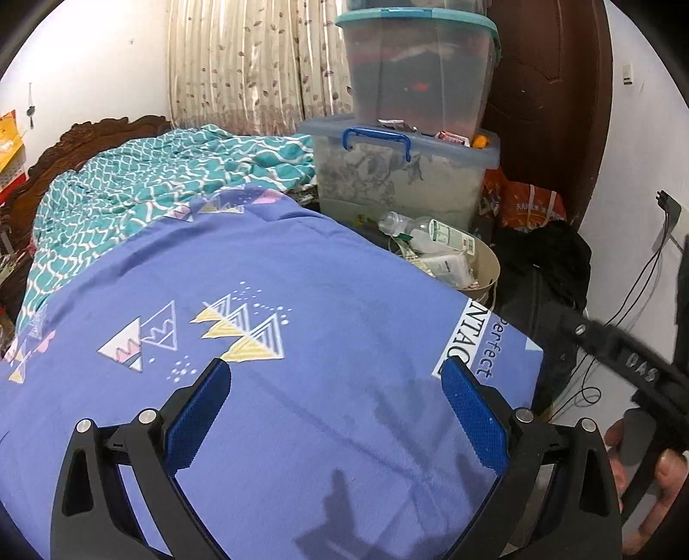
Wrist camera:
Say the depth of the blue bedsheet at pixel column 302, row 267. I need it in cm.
I'd say 38.7 cm.
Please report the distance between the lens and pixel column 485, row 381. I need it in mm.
241 mm from the camera.
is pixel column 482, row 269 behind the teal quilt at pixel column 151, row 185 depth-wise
no
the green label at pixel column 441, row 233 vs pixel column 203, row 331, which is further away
Looks like the green label at pixel column 441, row 233.
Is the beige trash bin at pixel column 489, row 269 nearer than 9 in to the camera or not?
no
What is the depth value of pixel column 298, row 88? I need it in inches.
Estimated at 43.0 in.
